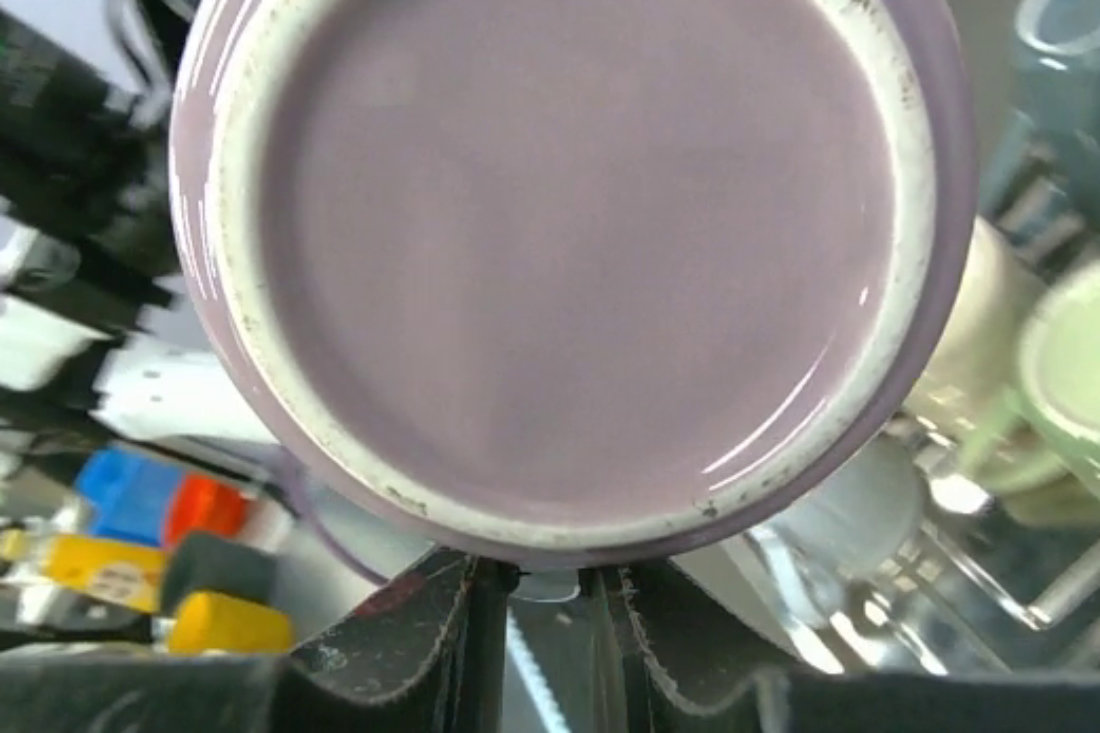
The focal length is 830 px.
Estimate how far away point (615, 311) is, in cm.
9.2
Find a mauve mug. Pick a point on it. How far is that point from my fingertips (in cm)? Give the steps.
Where the fingertips would meet: pixel (553, 497), depth ≈ 14.9 cm
Mauve mug: pixel (571, 172), depth ≈ 8.7 cm
Ahead = object depth − fingertip depth = 8.7 − 14.9 = -6.2 cm
Right of the fingertips ≈ 0.3 cm
Down from the fingertips ≈ -4.3 cm
Straight-line distance = √(ahead² + right² + down²) = √((-6.2)² + 0.3² + (-4.3)²) = 7.6 cm
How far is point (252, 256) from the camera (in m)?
0.086
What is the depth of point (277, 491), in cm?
91.0
